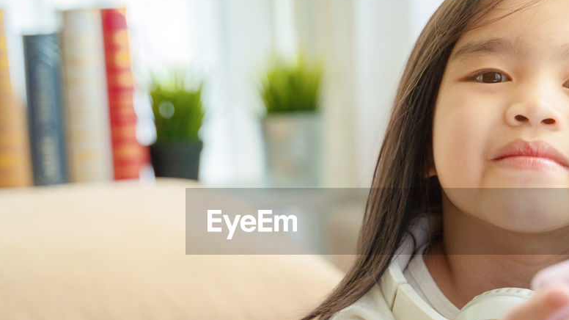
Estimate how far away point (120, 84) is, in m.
1.803
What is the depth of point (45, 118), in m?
1.775
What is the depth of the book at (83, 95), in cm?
176.6
